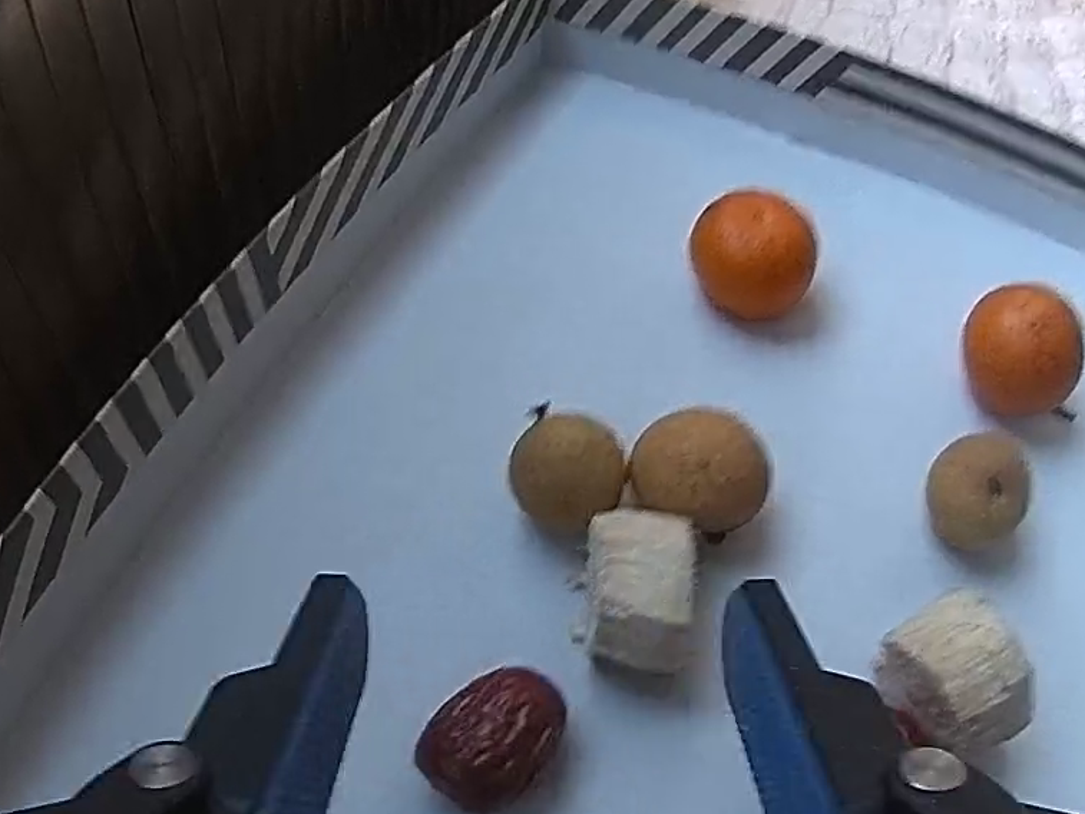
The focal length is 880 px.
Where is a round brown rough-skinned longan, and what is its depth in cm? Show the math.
Location: (698, 467)
Endpoints: (639, 437), (766, 495)
Apparent size = sqrt((766 - 639)**2 + (495 - 437)**2) = 140 px
Physical size ~ 2.7 cm
Depth = focal length * physical size / apparent size = 880 * 2.7 / 140 = 17.0 cm
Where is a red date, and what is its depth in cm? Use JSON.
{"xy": [492, 740], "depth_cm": 13.6}
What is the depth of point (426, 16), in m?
0.49
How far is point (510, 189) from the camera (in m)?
0.24
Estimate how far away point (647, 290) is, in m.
0.22
